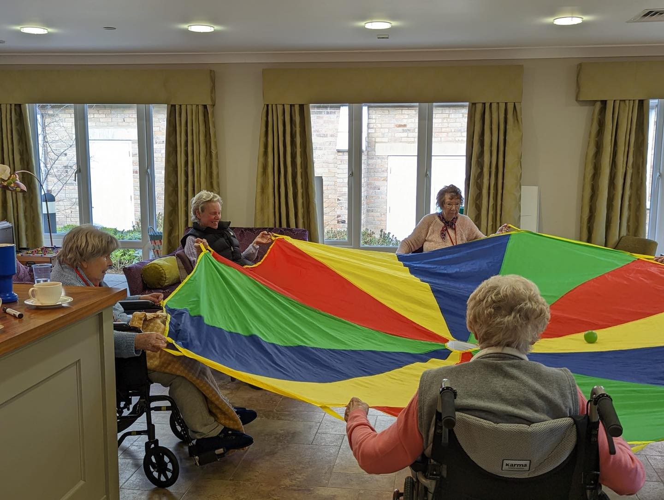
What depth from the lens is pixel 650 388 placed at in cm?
224

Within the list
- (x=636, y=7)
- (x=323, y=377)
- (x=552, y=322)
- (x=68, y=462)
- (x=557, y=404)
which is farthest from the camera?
(x=636, y=7)

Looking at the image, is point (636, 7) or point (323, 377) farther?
point (636, 7)

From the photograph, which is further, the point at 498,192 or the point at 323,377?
the point at 498,192

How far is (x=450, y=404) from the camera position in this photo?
131 cm

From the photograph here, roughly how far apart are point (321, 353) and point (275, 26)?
10.2 ft

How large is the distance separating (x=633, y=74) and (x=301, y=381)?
470 centimetres

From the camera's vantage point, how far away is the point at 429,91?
5793mm

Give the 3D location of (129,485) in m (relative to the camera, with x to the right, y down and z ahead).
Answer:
(-0.89, 1.03, 2.62)

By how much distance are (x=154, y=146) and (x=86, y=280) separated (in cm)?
419

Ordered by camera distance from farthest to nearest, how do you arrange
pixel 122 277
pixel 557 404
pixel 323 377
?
pixel 122 277 → pixel 323 377 → pixel 557 404

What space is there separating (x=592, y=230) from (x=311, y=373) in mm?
4215

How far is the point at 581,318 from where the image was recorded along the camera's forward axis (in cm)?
311

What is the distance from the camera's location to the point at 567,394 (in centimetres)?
142

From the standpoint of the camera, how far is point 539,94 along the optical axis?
18.8 feet

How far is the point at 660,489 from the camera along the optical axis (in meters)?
2.59

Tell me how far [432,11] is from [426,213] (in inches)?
91.7

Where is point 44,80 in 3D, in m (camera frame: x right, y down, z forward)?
(-2.98, -1.76, 6.21)

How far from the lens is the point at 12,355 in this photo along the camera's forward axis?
1636mm

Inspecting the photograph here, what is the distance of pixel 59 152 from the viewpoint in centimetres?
658

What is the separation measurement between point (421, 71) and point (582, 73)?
1.46 meters

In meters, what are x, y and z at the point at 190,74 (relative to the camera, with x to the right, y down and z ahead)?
(-1.42, -1.75, 6.00)

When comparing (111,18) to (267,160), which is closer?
(111,18)
